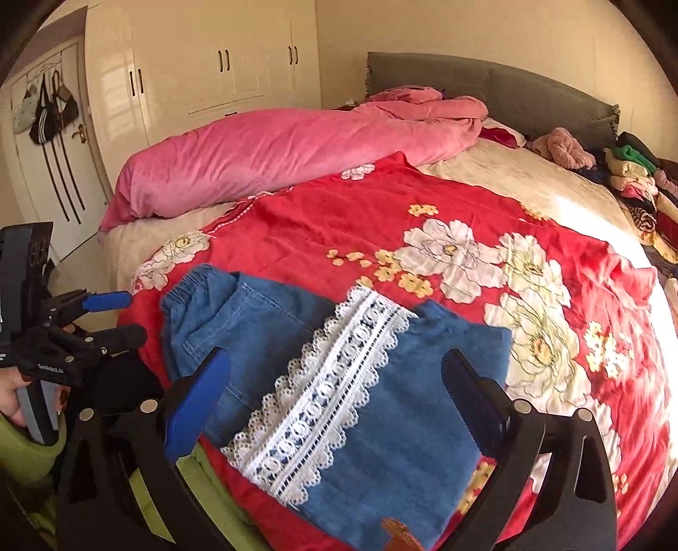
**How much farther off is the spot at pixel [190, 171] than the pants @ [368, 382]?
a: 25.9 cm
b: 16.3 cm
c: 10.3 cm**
a: 25.9 cm

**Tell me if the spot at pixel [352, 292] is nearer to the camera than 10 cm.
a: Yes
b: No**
b: No

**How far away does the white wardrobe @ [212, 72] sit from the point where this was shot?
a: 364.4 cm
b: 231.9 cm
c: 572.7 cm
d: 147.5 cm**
d: 147.5 cm

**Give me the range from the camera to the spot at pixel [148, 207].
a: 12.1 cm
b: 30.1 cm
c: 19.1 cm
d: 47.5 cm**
d: 47.5 cm

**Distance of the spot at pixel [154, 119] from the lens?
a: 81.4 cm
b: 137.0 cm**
b: 137.0 cm

